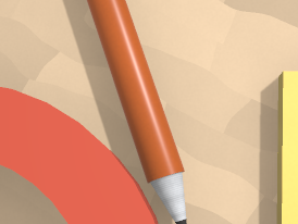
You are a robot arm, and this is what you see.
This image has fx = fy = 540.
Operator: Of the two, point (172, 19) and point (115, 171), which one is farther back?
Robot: Point (172, 19) is the farther one.
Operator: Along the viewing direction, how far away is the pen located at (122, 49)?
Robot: Estimated at 15.1 centimetres.
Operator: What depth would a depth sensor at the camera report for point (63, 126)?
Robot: Approximately 13.4 centimetres.
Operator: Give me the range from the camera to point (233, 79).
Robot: Looks like 15.9 centimetres.
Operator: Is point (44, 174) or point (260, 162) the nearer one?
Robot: That would be point (44, 174).
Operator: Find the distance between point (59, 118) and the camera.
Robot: Looks like 13.4 centimetres.
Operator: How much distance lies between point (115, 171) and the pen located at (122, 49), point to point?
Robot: I get 3.7 centimetres.
